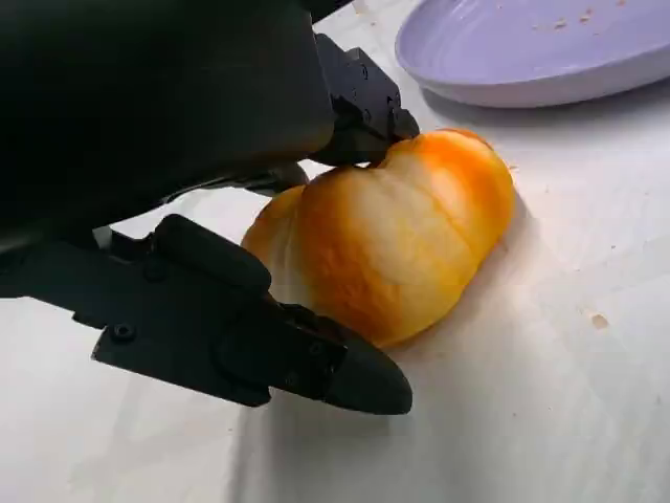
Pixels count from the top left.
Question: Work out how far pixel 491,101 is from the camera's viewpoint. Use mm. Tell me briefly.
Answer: I'd say 185 millimeters.

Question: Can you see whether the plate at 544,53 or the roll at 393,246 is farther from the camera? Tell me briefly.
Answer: The farther one is the plate.

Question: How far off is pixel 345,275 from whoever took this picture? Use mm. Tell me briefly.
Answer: It's roughly 122 millimeters from the lens.

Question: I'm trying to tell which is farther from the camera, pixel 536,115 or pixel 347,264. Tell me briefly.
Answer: Pixel 536,115 is deeper.

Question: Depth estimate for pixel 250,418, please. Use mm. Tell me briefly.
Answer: I'd say 155 millimeters.

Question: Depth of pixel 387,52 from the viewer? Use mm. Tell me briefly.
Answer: About 326 millimeters.

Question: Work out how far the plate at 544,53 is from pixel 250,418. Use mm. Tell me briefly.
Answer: I get 225 millimeters.

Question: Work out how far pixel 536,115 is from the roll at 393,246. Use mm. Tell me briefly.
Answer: My estimate is 120 millimeters.

